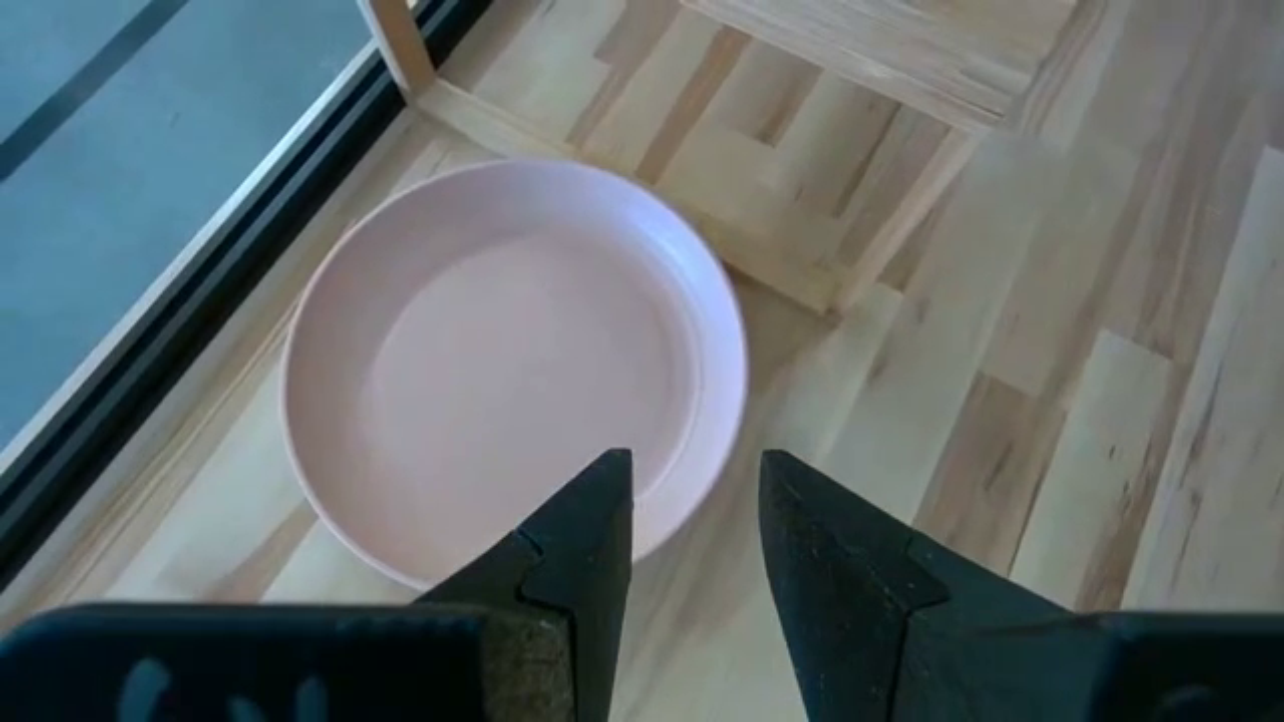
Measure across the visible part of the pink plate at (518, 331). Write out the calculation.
True size ≈ 19.4 cm
Opposite edges: (284, 400), (743, 335)
Apparent size = √((743 - 284)² + (400 - 335)²) = 464 px
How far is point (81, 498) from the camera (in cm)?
28.0
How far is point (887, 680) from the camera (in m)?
0.064
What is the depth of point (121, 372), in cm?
28.5
